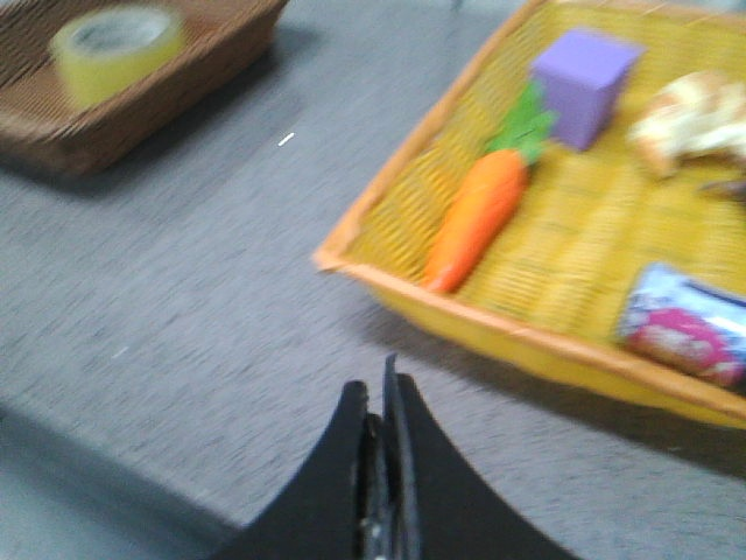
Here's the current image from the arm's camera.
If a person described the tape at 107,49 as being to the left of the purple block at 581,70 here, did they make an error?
no
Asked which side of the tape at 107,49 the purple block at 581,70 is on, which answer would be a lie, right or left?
left
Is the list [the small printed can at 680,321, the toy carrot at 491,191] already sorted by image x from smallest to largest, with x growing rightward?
no
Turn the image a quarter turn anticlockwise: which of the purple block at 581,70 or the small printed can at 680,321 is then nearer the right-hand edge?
the small printed can
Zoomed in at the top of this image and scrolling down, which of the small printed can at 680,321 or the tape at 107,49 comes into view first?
the tape
